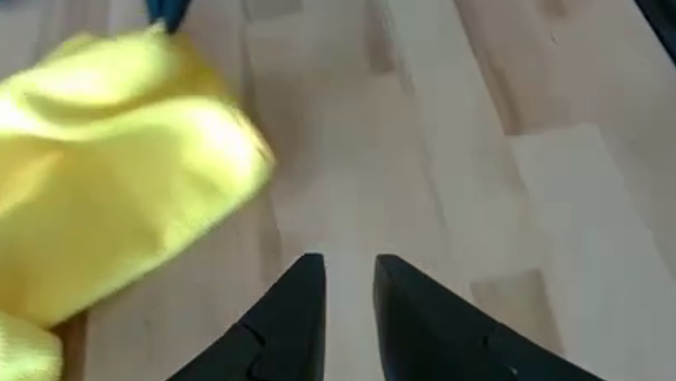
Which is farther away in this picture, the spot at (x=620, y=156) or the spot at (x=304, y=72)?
the spot at (x=304, y=72)
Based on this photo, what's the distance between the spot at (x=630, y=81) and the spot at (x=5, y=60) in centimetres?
40.0 cm
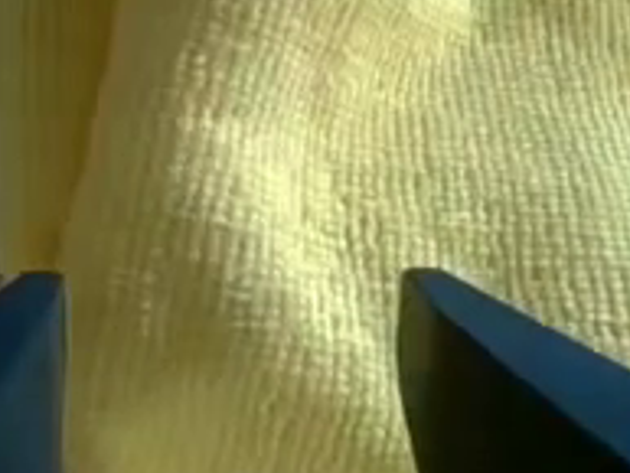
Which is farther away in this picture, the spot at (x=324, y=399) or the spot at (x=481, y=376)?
the spot at (x=324, y=399)
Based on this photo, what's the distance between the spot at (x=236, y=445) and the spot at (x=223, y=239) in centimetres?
2.4 cm
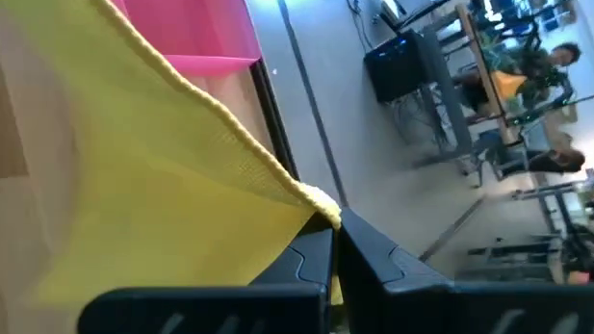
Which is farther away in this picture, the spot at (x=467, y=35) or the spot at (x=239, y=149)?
the spot at (x=467, y=35)
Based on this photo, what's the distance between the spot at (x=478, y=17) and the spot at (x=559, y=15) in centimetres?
83.0 cm
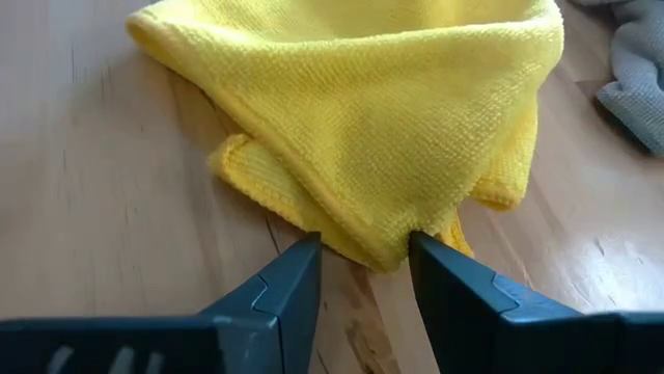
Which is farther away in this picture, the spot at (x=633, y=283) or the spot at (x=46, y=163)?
the spot at (x=633, y=283)
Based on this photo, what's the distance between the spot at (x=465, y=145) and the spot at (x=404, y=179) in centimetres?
2.2 cm
